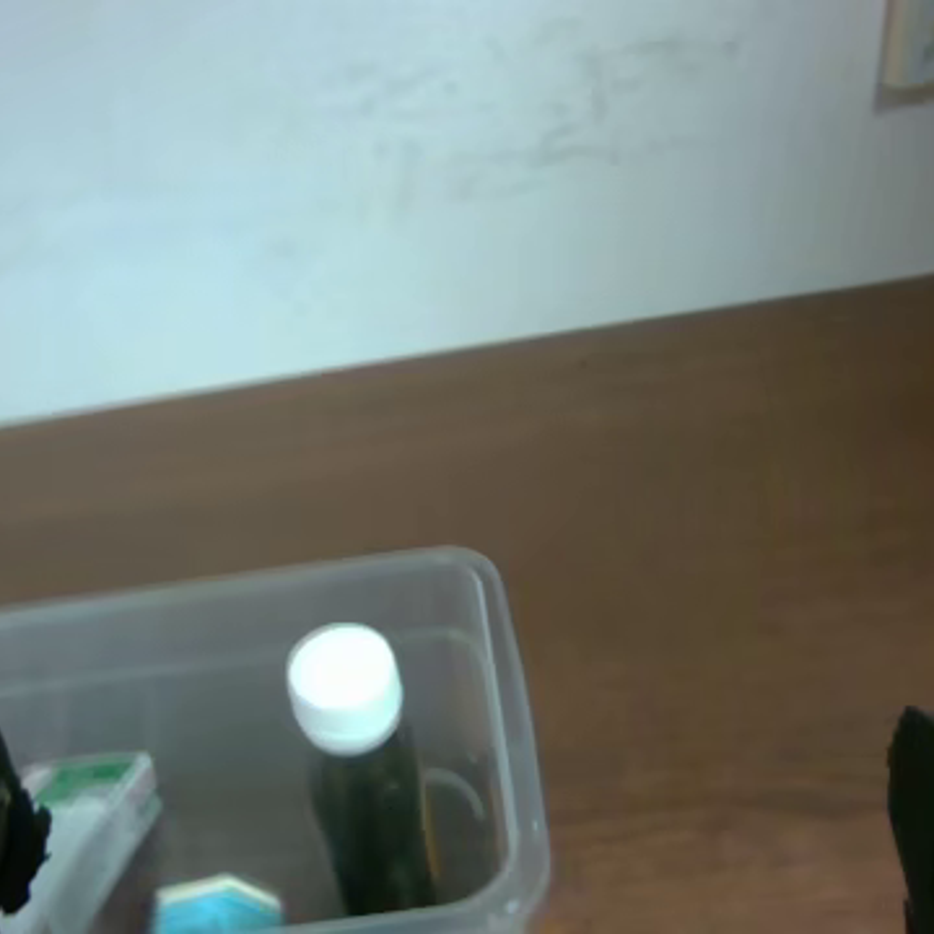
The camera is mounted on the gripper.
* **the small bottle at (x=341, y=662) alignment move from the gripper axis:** 0.022 m to the left, then 0.074 m down.
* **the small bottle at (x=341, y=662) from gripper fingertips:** 0.139 m.
